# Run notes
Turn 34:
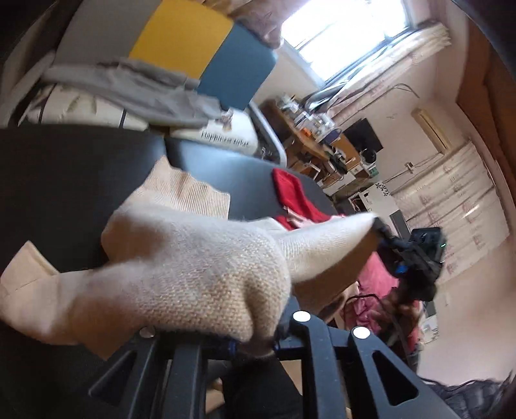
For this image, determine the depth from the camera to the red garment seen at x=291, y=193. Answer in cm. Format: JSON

{"value_cm": 71.2}

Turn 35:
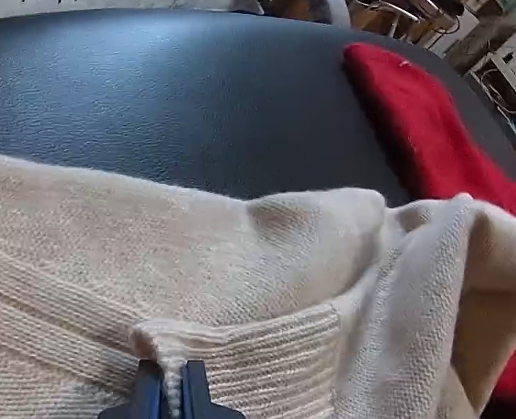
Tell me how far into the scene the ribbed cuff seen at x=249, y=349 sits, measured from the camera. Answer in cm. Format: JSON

{"value_cm": 13.2}

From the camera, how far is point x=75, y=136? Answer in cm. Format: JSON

{"value_cm": 16.5}

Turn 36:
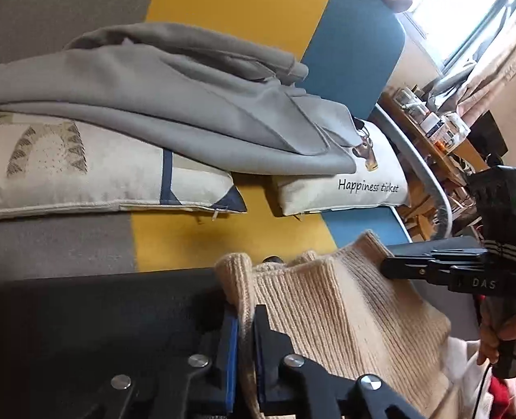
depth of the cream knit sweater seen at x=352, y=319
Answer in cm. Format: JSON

{"value_cm": 13.8}

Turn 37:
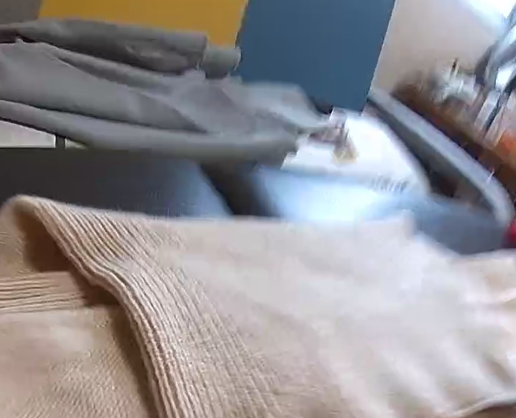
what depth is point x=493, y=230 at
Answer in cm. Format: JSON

{"value_cm": 54.2}

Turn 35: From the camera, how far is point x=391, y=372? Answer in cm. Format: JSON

{"value_cm": 14.1}

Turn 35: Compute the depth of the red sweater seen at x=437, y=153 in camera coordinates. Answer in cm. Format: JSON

{"value_cm": 33.2}

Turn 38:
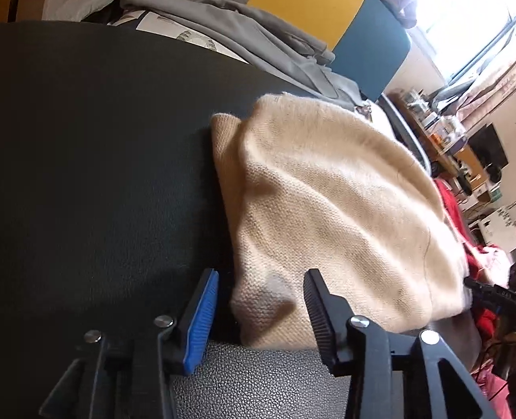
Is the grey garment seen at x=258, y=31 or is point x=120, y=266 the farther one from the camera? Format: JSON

{"value": "grey garment seen at x=258, y=31"}

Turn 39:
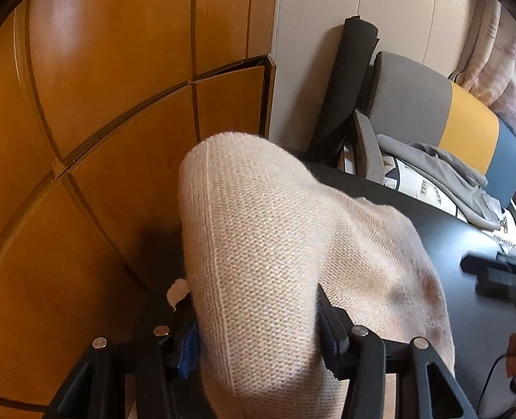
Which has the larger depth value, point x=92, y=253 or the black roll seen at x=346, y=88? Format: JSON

{"value": "black roll seen at x=346, y=88"}

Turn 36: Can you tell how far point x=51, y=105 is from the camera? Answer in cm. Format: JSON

{"value_cm": 23.2}

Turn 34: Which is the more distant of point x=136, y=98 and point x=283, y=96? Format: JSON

{"value": "point x=283, y=96"}

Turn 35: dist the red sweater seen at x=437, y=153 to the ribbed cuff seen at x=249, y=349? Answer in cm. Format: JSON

{"value_cm": 27.0}

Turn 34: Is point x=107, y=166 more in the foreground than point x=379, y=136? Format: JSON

{"value": true}

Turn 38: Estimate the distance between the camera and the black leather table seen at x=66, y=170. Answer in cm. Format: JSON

{"value_cm": 12.8}

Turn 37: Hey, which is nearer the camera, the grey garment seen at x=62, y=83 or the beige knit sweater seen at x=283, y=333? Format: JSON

{"value": "beige knit sweater"}

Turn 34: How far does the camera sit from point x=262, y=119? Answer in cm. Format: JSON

{"value_cm": 104.7}

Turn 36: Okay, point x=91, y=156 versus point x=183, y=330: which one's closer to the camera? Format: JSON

{"value": "point x=183, y=330"}

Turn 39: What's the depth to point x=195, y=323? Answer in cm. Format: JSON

{"value_cm": 8.4}

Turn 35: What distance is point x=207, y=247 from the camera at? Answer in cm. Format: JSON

{"value_cm": 15.9}

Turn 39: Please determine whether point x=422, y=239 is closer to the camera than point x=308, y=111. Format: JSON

{"value": true}

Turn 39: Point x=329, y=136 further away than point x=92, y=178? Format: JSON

{"value": true}

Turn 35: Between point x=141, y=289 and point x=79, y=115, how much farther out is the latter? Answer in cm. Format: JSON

{"value_cm": 3.8}

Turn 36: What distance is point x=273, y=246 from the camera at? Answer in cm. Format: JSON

{"value_cm": 43.1}

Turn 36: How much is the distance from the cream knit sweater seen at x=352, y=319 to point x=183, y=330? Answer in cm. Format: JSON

{"value_cm": 10.2}

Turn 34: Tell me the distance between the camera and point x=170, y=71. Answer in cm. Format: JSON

{"value_cm": 58.2}

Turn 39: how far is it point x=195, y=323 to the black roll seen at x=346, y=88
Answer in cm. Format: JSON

{"value_cm": 110.9}

